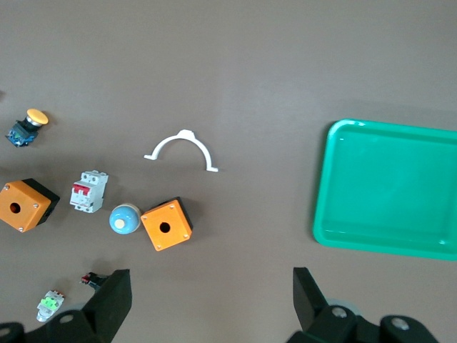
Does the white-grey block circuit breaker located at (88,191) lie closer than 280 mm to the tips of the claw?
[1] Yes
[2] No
2
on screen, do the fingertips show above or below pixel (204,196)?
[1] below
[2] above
1
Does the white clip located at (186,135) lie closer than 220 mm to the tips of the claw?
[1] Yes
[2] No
2
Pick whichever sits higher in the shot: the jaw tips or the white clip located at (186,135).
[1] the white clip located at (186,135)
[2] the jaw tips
1
